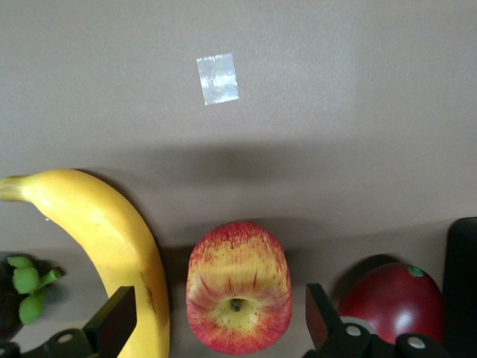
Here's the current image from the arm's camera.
What is the two-direction offset between the gripper axis and the long curved yellow banana seen at <100, 239> in millimeters? A rough figure will do.
76 mm to the left and 26 mm up
If we only count the gripper's forward direction, how far is the long curved yellow banana seen at <100, 239> from the fingertips in millimeters? A rough figure will do.
16 mm
